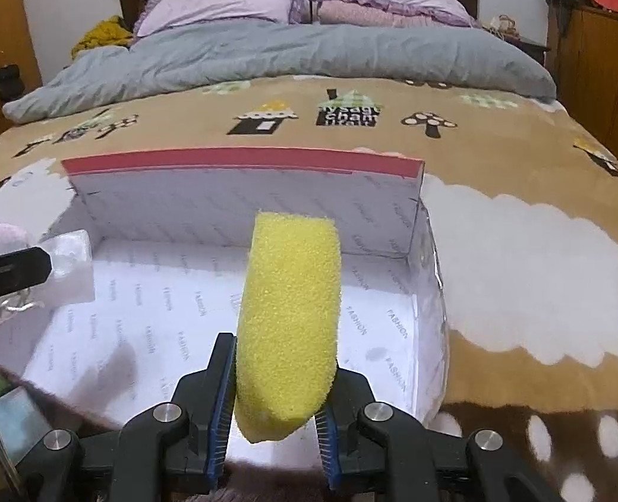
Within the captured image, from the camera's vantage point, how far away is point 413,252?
24.2 cm

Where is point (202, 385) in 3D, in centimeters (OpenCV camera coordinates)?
(-2.6, 3.4, 8.5)

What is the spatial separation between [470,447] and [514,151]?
1.661ft

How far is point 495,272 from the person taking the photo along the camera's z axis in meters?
0.272

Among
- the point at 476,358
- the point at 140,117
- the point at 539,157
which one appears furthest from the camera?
the point at 140,117

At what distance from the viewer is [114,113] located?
0.753 m

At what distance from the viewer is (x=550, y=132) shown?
0.534m

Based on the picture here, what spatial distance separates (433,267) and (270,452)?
0.131 meters

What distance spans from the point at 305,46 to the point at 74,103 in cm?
68.5

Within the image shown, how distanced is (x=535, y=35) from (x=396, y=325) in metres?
2.262

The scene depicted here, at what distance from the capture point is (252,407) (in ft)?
0.285

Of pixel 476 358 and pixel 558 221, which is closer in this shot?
pixel 476 358

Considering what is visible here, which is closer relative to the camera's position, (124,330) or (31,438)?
(31,438)

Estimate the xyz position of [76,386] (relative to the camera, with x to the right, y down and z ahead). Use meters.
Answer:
(-0.155, 0.093, 0.199)

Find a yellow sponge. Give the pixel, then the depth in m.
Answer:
(290, 320), 0.093 m

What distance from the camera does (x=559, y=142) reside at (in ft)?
1.639

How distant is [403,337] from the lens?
8.48 inches

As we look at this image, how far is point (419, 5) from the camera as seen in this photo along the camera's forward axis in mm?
1154
